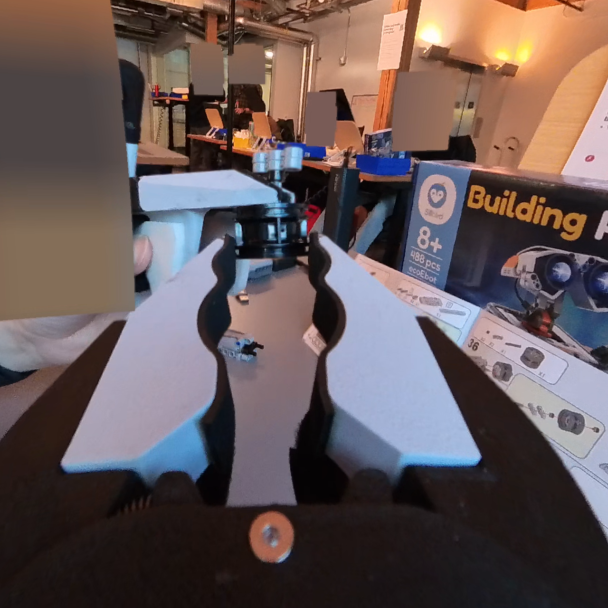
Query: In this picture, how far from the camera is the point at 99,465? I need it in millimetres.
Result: Looks like 63mm.
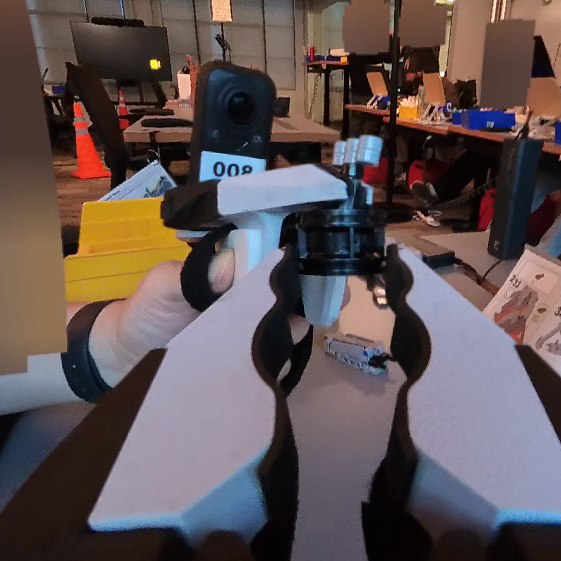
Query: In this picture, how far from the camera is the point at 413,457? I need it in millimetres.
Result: Looks like 68mm.
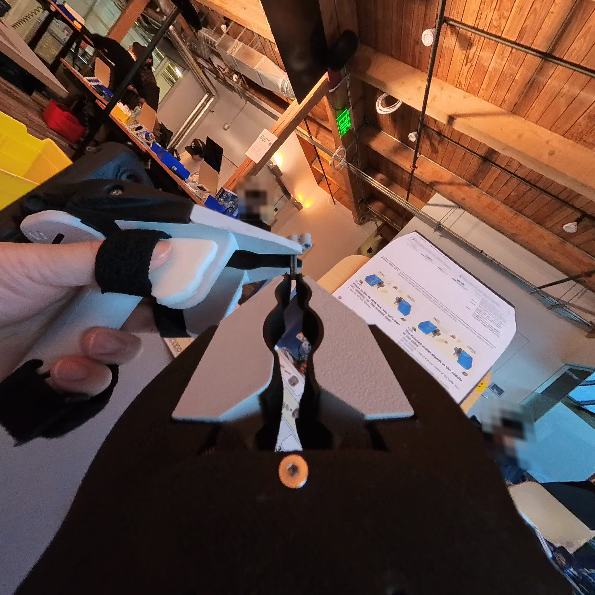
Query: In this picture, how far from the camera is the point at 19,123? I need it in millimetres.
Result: Looks like 386mm.
